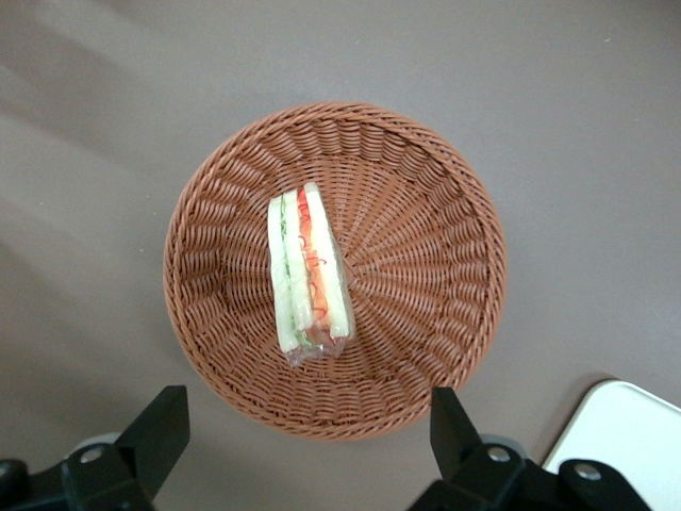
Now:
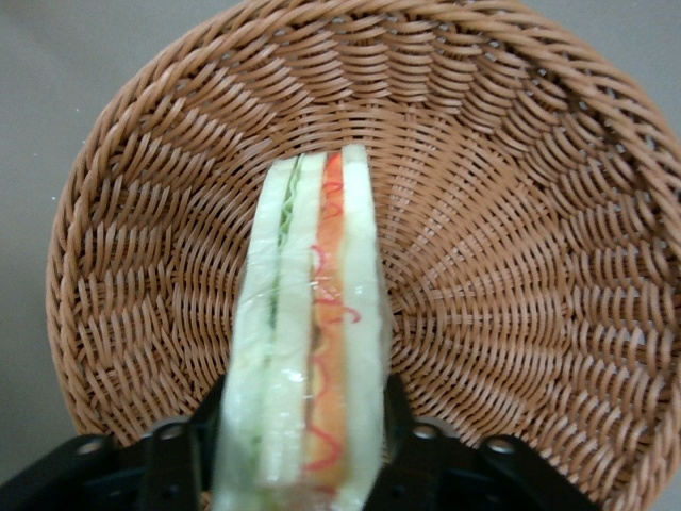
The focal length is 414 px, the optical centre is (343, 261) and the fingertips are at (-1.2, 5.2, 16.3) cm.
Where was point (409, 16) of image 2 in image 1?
[322, 119]
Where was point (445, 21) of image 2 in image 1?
[339, 119]
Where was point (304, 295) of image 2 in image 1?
[300, 258]
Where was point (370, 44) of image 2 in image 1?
[307, 133]
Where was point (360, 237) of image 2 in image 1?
[321, 228]
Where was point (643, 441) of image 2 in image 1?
[480, 317]
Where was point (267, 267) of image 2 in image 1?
[280, 251]
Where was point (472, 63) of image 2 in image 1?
[358, 132]
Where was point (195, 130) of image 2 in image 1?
[225, 193]
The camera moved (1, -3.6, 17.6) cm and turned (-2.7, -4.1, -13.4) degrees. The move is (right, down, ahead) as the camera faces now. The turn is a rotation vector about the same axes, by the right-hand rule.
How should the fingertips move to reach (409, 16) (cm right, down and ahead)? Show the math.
Same point in image 1: (322, 119)
Lens distortion: small
With the camera's turn undone = (322, 119) rotated by (2.7, 4.1, 13.4) degrees = (388, 99)
Shift in y = 99 - 16 = 83 px
Pixels from centre = 99 - 261 = -162 px
Depth = (focal length * move down - pixels from centre * move ahead) / shift = (414 * (-3.6) - (-162) * 17.6) / 83 = (-1490.4 - (-2851.2)) / 83 = 1360.8 / 83 = 16.4 cm
Right of the camera = (x - centre x) * depth / focal length = (409 - 343) * 16.4 / 414 = 2.6 cm
Down from the camera = (y - centre y) * depth / focal length = (16 - 261) * 16.4 / 414 = -9.7 cm
Offset = (right, down, depth) - fingertips = (2.6, -9.7, 16.4) - (-1.2, 5.2, 16.3) = (3.8, -14.9, 0.1) cm
If I closed now, would that point be between the fingertips? no
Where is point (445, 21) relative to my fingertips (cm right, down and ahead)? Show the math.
Same point in image 1: (339, 119)
Lens distortion: small
With the camera's turn undone = (339, 119) rotated by (2.7, 4.1, 13.4) degrees = (405, 103)
Shift in y = 103 - 21 = 82 px
Pixels from centre = 103 - 261 = -158 px
Depth = (focal length * move down - pixels from centre * move ahead) / shift = (414 * (-3.6) - (-158) * 17.6) / 82 = (-1490.4 - (-2780.8)) / 82 = 1290.4 / 82 = 15.7 cm
Right of the camera = (x - centre x) * depth / focal length = (445 - 343) * 15.7 / 414 = 3.9 cm
Down from the camera = (y - centre y) * depth / focal length = (21 - 261) * 15.7 / 414 = -9.1 cm
Offset = (right, down, depth) - fingertips = (3.9, -9.1, 15.7) - (-1.2, 5.2, 16.3) = (5.1, -14.3, -0.6) cm
If I closed now, would that point be between the fingertips? no
